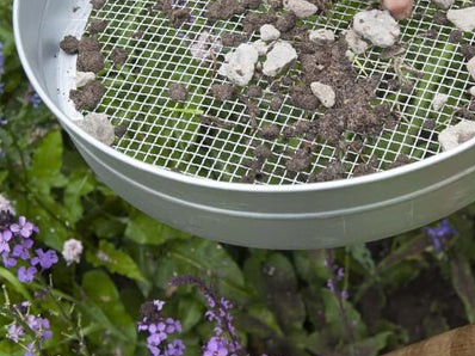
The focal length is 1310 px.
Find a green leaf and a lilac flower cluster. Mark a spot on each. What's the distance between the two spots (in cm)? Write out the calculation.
Green leaf: at (108, 306), depth ≈ 122.8 cm
Lilac flower cluster: at (165, 351), depth ≈ 103.4 cm
Gap across the image ≈ 7.3 cm
Depth gap = 122.8 − 103.4 = 19.4 cm
Total distance = √(gap across the image² + depth gap²) = √(7.3² + 19.4²) = 20.7 cm
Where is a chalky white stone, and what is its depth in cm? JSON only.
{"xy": [458, 134], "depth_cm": 86.5}
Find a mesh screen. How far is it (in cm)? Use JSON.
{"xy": [244, 115], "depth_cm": 90.6}
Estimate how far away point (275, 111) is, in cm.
90.8
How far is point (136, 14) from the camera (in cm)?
98.3
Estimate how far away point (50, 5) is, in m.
0.96
